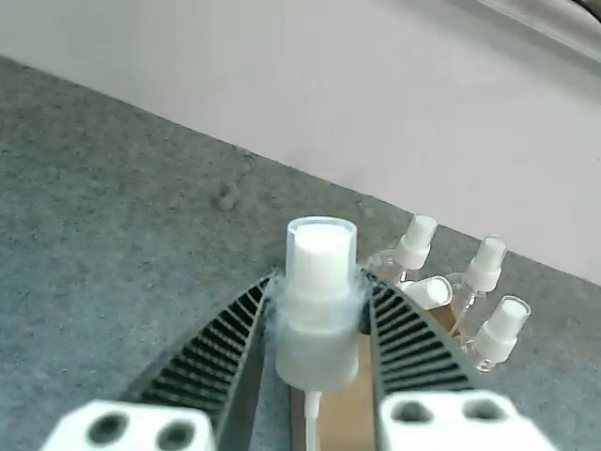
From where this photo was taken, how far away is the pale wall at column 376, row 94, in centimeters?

42.9 centimeters

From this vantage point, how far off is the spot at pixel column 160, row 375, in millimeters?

89 millimeters

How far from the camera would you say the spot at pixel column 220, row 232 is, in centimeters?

40.3 centimeters

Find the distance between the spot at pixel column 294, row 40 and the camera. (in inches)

15.8 inches

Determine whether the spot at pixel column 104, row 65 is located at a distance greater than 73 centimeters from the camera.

no

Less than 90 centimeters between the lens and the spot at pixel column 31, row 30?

yes

